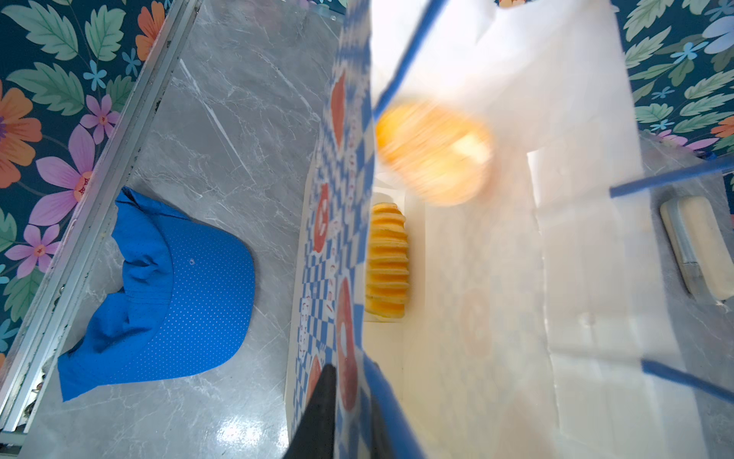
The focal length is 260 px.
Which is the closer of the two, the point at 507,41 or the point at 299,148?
the point at 507,41

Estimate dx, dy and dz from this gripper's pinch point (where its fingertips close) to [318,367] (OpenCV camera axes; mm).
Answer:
(-15, 8, 26)

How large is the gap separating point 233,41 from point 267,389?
1.550ft

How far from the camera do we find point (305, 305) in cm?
17.6

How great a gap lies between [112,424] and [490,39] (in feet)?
1.512

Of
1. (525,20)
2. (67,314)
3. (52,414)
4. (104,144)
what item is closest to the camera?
(525,20)

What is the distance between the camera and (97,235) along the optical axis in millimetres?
327

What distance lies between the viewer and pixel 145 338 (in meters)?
0.262

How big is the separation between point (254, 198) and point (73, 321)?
0.237 metres

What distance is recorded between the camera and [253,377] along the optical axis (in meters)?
0.309

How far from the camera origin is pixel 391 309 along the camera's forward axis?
0.298 m

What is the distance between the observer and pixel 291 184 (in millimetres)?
370

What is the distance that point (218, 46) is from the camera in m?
0.393

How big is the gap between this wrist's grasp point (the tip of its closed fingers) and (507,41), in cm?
17.5

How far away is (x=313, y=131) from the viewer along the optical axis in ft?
1.300

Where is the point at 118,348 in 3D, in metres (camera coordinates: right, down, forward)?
(-0.230, 0.107, 0.251)

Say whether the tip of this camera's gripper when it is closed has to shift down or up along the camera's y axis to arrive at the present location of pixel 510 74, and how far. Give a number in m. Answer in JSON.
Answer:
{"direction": "up", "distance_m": 0.136}

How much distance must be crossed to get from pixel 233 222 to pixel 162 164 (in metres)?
0.118

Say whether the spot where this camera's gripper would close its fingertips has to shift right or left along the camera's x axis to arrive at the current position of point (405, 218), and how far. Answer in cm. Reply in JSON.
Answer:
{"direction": "right", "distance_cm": 6.6}

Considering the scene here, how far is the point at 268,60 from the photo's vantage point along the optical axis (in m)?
0.406

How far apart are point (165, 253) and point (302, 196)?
17.4 cm

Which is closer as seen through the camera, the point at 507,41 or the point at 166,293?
the point at 507,41

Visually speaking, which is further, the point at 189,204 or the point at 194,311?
the point at 189,204

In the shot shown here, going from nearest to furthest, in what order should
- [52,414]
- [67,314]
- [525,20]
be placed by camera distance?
[525,20] → [52,414] → [67,314]

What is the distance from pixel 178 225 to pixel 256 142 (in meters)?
0.147

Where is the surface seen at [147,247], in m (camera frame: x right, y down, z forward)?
(-0.224, 0.015, 0.279)

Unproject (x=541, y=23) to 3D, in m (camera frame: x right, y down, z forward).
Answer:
(0.095, -0.099, 0.129)
